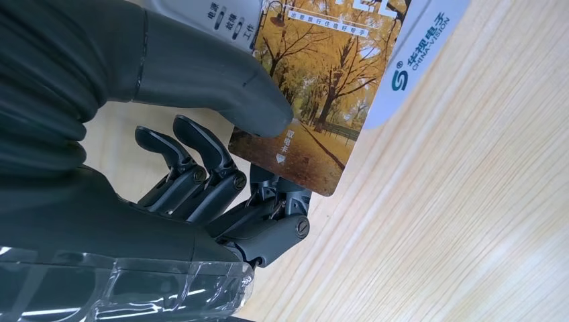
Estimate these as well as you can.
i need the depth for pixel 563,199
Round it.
It's about 0.18 m away.
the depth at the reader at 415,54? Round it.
About 0.12 m from the camera.
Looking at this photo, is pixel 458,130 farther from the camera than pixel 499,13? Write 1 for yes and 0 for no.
1
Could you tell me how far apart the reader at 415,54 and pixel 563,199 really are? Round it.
Somewhere around 0.15 m.
